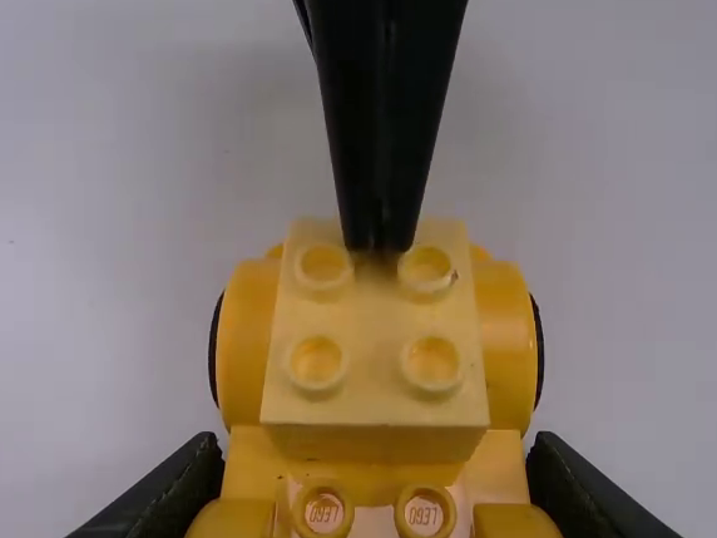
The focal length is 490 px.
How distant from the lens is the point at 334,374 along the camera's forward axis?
0.233 ft

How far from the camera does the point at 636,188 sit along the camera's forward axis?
0.462ft

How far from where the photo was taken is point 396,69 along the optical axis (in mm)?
62

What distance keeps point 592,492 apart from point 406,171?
5.3cm

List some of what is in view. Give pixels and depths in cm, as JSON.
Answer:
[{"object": "pale yellow block", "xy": [375, 337], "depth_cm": 7.5}]

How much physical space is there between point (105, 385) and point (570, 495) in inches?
3.89

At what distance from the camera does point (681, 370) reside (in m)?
0.111

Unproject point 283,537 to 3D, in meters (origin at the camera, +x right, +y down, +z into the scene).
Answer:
(-0.012, 0.042, 0.075)

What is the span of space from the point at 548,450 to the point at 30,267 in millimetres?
132

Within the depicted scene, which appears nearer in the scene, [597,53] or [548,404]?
[548,404]

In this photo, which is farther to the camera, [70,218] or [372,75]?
[70,218]

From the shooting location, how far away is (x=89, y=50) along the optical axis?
0.182 metres

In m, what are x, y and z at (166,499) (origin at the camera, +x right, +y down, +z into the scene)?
(-0.027, 0.033, 0.068)

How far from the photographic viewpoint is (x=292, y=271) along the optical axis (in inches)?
3.21

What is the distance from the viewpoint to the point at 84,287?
0.126 m

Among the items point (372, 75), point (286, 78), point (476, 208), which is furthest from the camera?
point (286, 78)

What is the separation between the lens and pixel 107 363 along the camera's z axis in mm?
114
